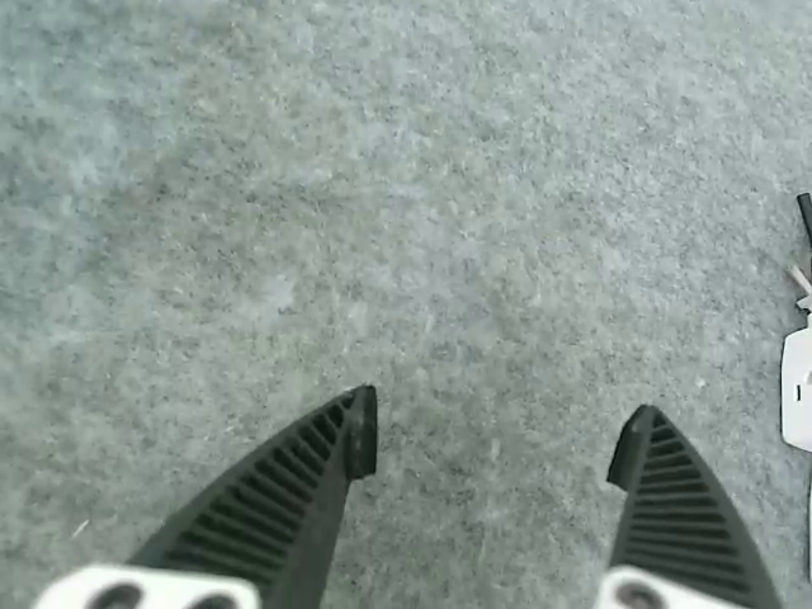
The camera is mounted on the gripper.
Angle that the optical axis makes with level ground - 62°
